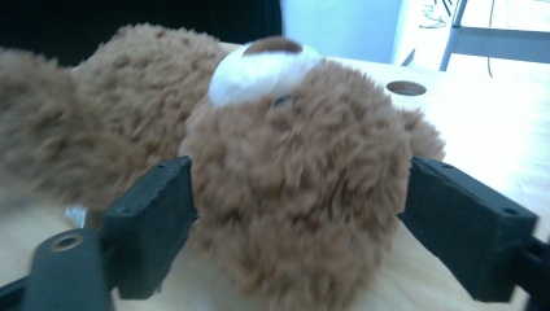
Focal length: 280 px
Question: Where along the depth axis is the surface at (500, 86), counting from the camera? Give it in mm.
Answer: 366 millimeters

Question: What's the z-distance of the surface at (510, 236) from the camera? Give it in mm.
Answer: 61 millimeters

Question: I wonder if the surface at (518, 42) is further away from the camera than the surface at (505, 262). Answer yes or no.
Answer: yes

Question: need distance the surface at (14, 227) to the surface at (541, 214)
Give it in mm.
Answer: 386 millimeters

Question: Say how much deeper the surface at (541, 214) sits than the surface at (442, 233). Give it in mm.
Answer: 122 millimeters

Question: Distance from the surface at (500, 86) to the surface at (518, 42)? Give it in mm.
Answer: 1417 millimeters

